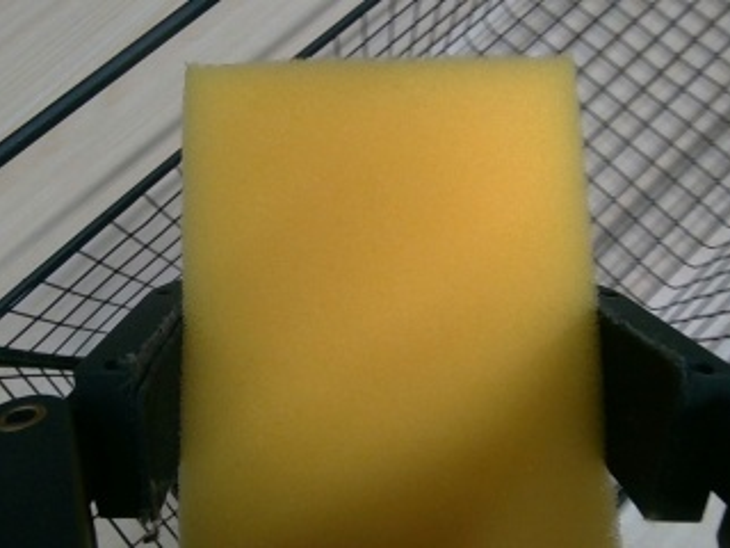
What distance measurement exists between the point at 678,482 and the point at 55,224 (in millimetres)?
238

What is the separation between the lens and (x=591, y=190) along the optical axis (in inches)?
8.68

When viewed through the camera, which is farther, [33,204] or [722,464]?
[33,204]

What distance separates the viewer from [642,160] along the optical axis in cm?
22.5

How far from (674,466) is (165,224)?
0.658 ft

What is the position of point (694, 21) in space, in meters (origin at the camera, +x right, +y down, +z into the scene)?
(0.155, -0.119, 0.242)

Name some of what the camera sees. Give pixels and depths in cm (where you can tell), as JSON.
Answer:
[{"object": "sponge", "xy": [382, 309], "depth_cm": 7.6}, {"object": "basket mesh", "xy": [694, 160]}]

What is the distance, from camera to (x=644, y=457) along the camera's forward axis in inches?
2.85

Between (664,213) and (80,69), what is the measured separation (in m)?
0.276

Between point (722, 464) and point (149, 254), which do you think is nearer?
point (722, 464)

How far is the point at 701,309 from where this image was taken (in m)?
0.213

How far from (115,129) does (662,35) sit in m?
0.261

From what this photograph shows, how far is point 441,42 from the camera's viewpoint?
0.237 meters

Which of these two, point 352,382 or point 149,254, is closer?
point 352,382

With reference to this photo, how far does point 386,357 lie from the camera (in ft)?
0.248

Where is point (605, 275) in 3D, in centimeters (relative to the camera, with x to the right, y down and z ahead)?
(10.1, 0.0, 21.4)

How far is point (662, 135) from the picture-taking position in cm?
22.8

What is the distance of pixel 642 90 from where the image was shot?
0.233 metres
